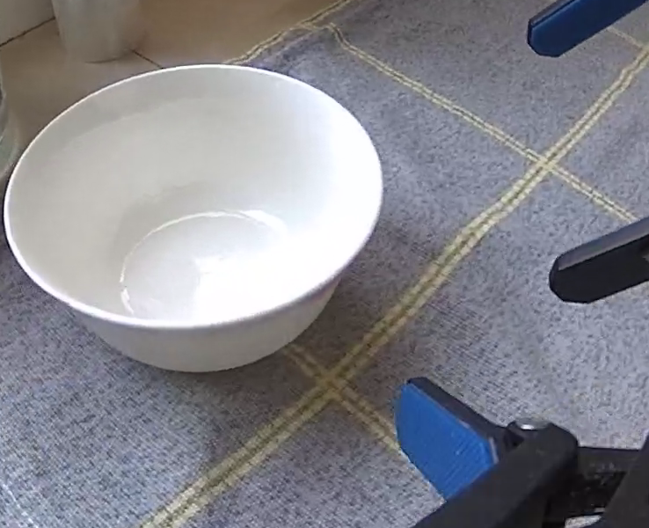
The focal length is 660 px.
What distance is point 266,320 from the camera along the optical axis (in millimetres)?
168

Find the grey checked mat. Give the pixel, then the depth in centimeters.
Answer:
(469, 167), 27.9 centimeters

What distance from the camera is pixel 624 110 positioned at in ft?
1.03

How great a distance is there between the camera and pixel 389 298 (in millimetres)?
233

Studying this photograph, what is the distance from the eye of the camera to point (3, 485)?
0.18m

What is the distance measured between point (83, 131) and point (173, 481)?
0.393 feet

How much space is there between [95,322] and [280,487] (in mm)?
74

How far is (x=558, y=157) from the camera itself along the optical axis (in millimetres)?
288

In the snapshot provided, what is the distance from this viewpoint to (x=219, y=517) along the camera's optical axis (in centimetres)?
18.0

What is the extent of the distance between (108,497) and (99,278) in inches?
2.87

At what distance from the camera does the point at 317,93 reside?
0.703 feet

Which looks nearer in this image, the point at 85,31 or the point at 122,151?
the point at 122,151

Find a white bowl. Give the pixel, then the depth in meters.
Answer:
(196, 211), 0.241 meters

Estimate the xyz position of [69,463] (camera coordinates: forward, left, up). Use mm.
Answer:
(187, 76, -63)

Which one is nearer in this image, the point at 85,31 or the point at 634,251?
the point at 634,251

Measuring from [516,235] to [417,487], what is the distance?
0.11m

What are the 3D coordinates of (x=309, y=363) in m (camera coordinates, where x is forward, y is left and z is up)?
(0.216, 0.004, -0.032)

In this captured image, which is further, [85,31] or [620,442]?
[85,31]

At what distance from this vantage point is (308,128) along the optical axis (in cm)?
21.8
